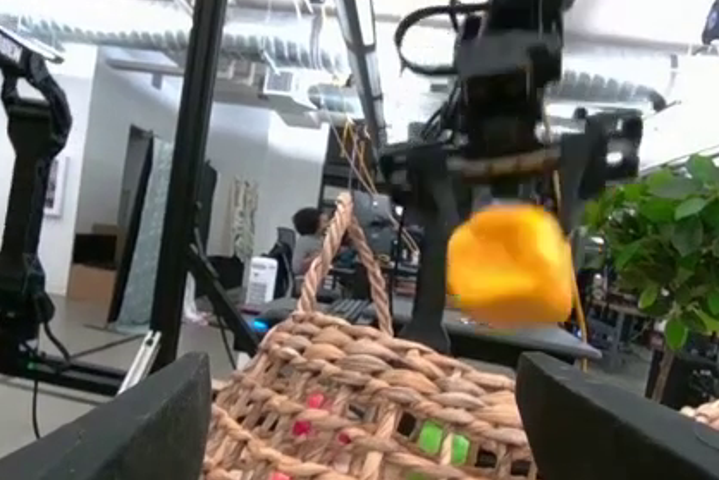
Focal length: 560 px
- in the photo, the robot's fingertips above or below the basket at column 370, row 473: above
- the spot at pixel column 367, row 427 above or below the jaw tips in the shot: below
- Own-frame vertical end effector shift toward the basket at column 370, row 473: down
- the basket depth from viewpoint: 21.0 cm
